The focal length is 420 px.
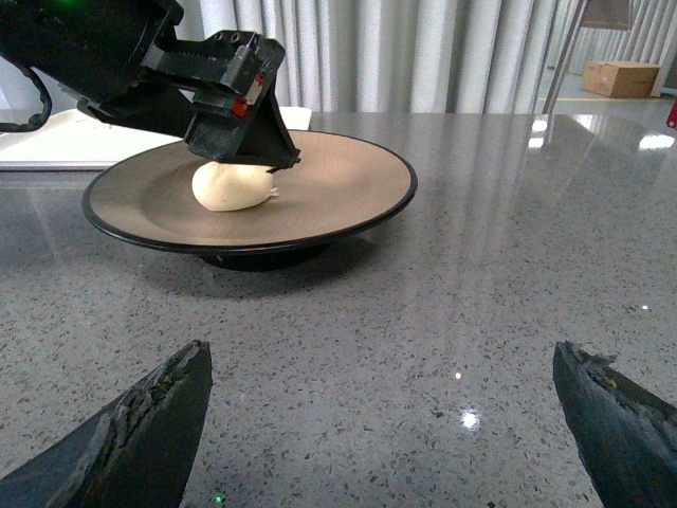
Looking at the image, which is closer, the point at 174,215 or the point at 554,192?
the point at 174,215

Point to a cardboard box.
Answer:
(620, 76)

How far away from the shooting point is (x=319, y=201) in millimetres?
328

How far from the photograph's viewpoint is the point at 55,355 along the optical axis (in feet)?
0.685

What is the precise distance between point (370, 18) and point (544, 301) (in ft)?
1.835

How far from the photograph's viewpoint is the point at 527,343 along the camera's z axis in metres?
0.219

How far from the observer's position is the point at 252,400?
0.605 feet

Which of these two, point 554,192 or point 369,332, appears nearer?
point 369,332

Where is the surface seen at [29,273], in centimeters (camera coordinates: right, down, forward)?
(-20.4, 1.0, 27.4)

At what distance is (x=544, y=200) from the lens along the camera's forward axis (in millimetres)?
388

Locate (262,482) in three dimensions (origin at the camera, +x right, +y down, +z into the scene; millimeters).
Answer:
(-28, 82, 153)

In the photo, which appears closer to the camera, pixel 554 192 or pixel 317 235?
pixel 317 235

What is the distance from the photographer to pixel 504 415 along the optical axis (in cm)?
17.9

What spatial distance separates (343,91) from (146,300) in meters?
0.563

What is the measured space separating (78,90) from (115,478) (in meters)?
0.204

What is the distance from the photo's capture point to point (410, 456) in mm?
162

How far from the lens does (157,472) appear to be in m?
0.077

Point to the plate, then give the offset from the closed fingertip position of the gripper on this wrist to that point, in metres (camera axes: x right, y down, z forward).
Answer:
(349,189), offset (0.001, -0.077, 0.231)

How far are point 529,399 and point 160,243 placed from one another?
19.3cm
